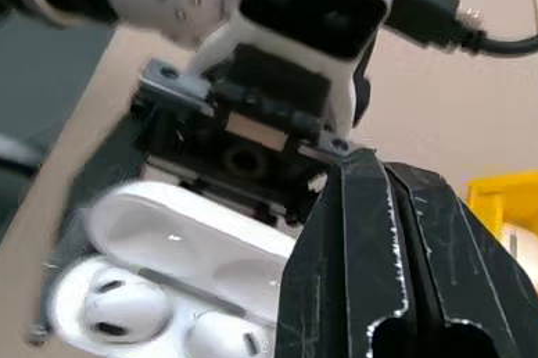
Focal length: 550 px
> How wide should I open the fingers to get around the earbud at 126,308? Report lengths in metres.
I'd estimate 0.017 metres.
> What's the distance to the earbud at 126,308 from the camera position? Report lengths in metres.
I'd say 0.115 metres.
